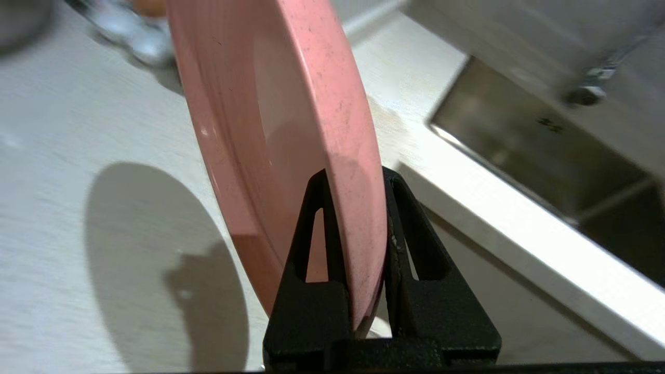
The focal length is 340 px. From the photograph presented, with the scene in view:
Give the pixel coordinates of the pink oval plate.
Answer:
(291,103)

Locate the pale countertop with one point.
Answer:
(78, 130)

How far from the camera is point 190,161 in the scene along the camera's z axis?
1.111 ft
